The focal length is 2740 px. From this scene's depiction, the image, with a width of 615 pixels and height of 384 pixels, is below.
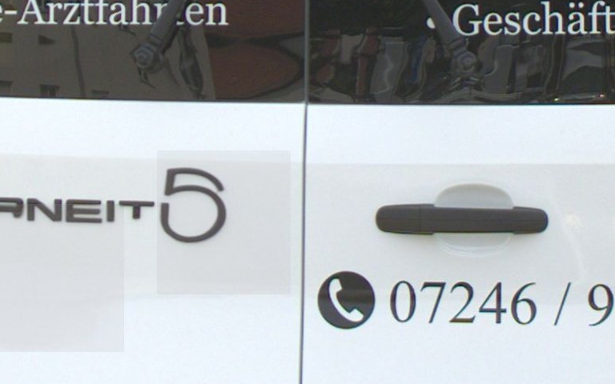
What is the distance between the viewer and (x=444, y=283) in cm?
379

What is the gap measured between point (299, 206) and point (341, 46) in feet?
0.75

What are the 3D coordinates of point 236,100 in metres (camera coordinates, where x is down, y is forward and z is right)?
(-0.13, 3.81, -0.10)

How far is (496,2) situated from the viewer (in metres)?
3.78

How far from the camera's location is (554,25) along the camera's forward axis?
12.7 feet

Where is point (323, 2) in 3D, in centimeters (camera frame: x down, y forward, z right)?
(-26, 377, 2)

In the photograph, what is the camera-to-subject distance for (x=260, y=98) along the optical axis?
3739 mm

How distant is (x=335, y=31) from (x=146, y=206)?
0.37 m

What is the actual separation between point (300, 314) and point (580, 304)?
389mm

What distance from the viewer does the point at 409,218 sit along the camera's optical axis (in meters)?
3.82

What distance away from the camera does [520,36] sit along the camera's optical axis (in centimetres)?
388

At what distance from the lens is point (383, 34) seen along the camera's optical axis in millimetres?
3826

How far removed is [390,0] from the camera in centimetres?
372

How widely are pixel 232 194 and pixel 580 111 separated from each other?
497 mm

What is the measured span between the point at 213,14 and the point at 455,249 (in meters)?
0.47

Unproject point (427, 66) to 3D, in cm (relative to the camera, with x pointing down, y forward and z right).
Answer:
(-17, 383, 17)

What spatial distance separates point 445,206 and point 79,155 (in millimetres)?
528

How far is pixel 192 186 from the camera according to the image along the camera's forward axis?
12.6 feet
